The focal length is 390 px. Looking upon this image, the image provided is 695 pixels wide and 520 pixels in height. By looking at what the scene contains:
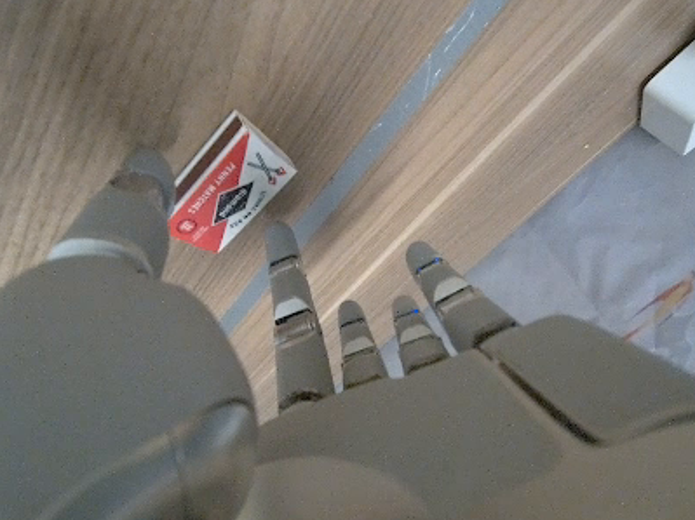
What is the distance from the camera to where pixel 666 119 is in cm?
33.4

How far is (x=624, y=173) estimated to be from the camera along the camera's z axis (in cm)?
39.0

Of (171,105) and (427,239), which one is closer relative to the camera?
(171,105)

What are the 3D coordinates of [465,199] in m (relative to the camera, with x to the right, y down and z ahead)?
(0.089, -0.042, 0.311)

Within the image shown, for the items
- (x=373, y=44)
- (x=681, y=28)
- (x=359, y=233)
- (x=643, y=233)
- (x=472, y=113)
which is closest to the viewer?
(x=373, y=44)

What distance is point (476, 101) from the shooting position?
0.754 feet

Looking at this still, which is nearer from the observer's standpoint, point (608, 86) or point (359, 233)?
point (359, 233)

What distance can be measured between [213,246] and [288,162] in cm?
5.0

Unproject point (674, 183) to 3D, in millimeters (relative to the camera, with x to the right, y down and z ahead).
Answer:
(278, -59, 368)

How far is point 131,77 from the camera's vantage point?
12.1 centimetres

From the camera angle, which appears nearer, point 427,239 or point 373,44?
point 373,44

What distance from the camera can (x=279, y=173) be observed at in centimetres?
16.7

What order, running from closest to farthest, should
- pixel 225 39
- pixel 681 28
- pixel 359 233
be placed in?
pixel 225 39, pixel 359 233, pixel 681 28

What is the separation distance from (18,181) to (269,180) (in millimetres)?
89

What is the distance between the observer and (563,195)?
0.415 metres

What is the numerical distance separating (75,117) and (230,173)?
0.175 ft

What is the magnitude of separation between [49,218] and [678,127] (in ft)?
1.365

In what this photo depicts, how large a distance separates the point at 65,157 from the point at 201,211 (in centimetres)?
4.9

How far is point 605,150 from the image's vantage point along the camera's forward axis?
393 mm

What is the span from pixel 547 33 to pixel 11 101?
0.793ft

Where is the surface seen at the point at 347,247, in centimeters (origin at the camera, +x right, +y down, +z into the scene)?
(-0.1, -0.7, 26.8)

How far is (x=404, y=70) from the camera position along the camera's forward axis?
0.602 ft

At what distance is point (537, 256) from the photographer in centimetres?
41.9
